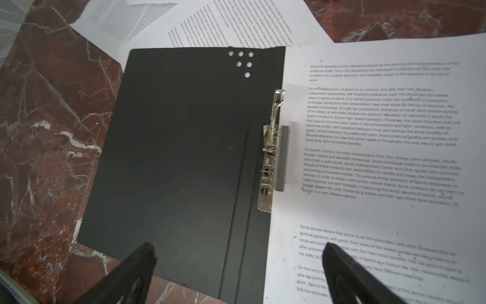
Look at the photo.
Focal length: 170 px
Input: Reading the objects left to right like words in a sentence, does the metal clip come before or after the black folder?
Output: after
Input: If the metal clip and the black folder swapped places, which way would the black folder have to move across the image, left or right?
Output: right
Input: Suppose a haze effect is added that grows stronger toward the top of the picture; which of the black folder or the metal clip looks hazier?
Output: the metal clip
